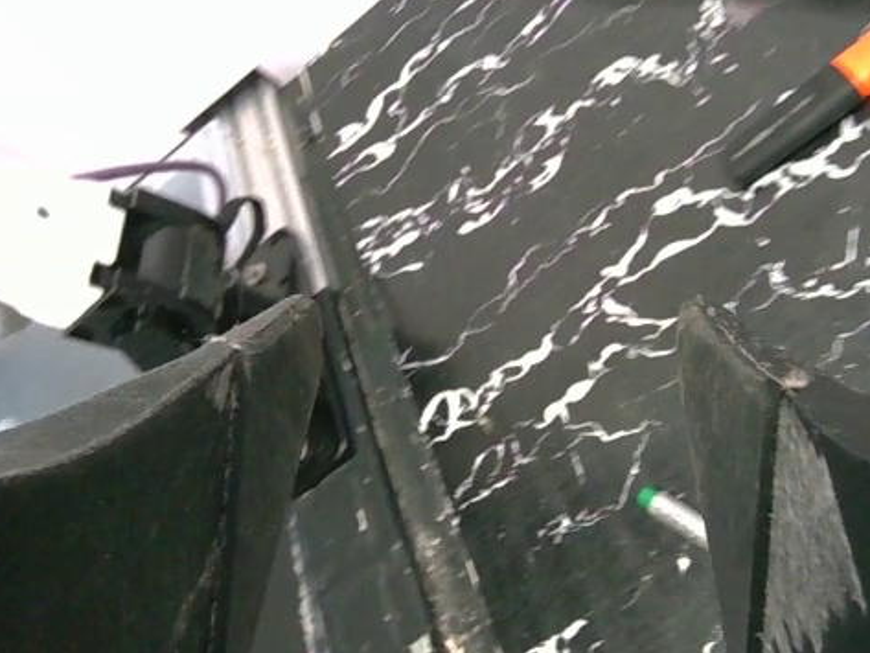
### How far apart are the fingertips and the slim grey pen at pixel <670, 512>?
[a] 0.23 m
[b] 0.15 m
a

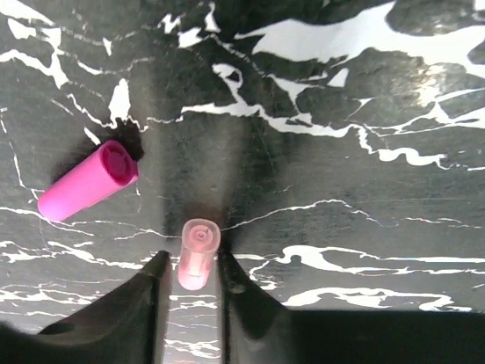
### How far apart are the fingertips and the purple cap at pixel <86, 179>?
[a] 0.06 m
[b] 0.02 m
[c] 0.03 m
a

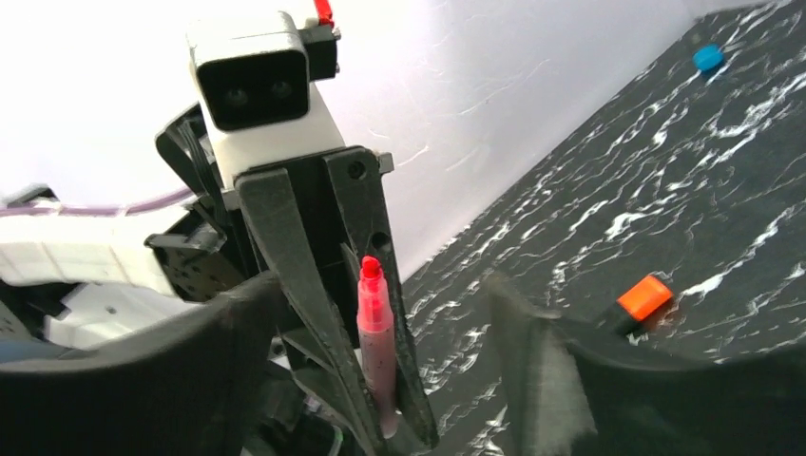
### How far apart are the fingertips and the black marker at pixel <642, 302>?
[a] 0.43 m
[b] 0.27 m
[c] 0.11 m
[d] 0.17 m
b

